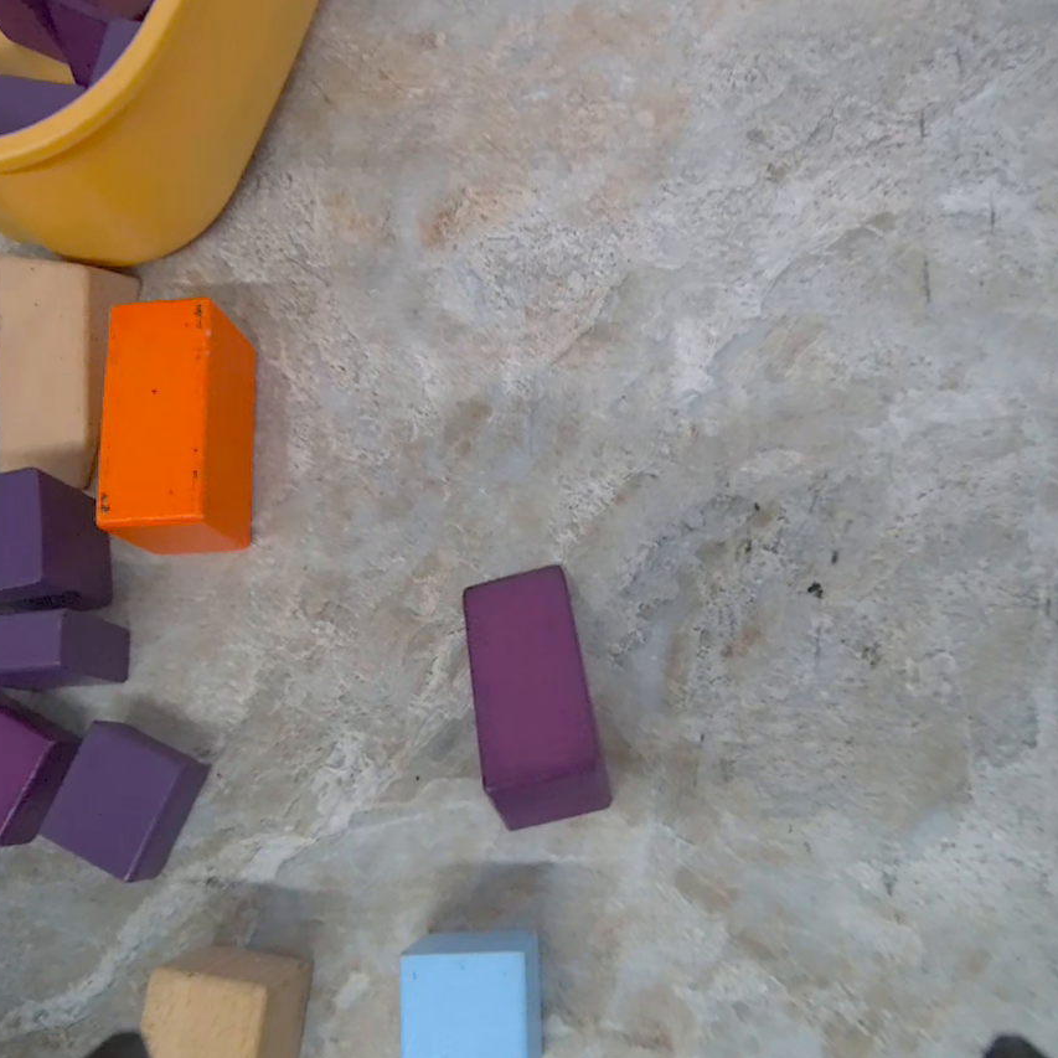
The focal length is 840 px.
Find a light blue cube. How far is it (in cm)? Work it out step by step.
Position in the image: (473, 1020)
Opposite edges: (402, 1019), (541, 1016)
Apparent size = sqrt((541 - 402)^2 + (1019 - 1016)^2) = 139 px
True size: about 3.5 cm
Depth = focal length * true size / apparent size = 840 * 3.5 / 139 = 21.2 cm
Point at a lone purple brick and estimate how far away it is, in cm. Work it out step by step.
Position in the image: (537, 695)
Opposite edges: (474, 709), (588, 686)
Apparent size = sqrt((588 - 474)^2 + (709 - 686)^2) = 116 px
True size: about 3.2 cm
Depth = focal length * true size / apparent size = 840 * 3.2 / 116 = 23.2 cm
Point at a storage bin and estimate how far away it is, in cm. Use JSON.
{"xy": [168, 156], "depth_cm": 23.7}
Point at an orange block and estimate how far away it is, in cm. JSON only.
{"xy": [179, 428], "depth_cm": 23.6}
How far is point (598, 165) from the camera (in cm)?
28.0
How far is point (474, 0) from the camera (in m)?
0.29
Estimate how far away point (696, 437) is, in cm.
26.2
